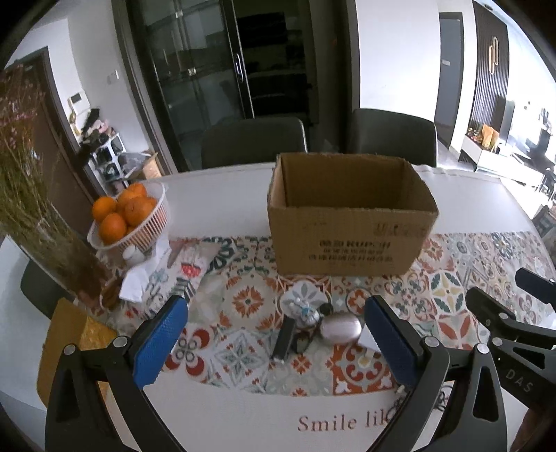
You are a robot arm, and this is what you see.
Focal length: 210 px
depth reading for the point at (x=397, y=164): 32.1 cm.
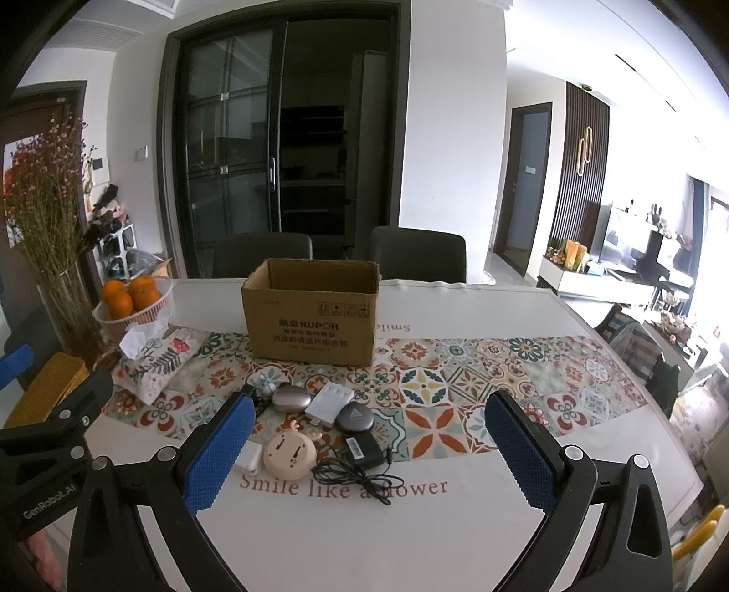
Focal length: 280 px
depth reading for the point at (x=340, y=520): 27.2 cm.
